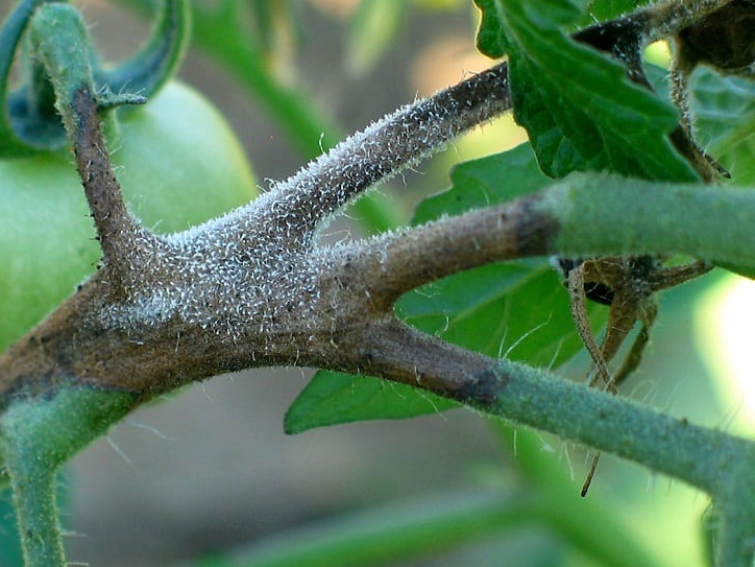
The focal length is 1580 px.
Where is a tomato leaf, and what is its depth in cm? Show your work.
Location: (461, 307)
Edges: (292, 432), (549, 182)
Span in the image = √((549 − 292)² + (432 − 182)²) = 359 px
Actual span ≈ 4.5 cm
Distance from the camera = focal length × actual span ÷ span in the image = 1580 × 4.5 ÷ 359 = 19.8 cm
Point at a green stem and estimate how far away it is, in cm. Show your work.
Location: (34, 502)
Edges: (13, 431), (47, 566)
Span in the image = √((47 − 13)² + (566 − 431)²) = 139 px
Actual span ≈ 1.5 cm
Distance from the camera = focal length × actual span ÷ span in the image = 1580 × 1.5 ÷ 139 = 17.1 cm
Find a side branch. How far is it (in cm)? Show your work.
Location: (382, 151)
Edges: (254, 225), (507, 78)
Span in the image = √((507 − 254)² + (225 − 78)²) = 293 px
Actual span ≈ 3.2 cm
Distance from the camera = focal length × actual span ÷ span in the image = 1580 × 3.2 ÷ 293 = 17.3 cm
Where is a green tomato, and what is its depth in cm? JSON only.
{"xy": [47, 217], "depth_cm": 21.0}
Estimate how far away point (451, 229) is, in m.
0.156
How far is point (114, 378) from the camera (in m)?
0.178
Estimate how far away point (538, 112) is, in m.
0.163
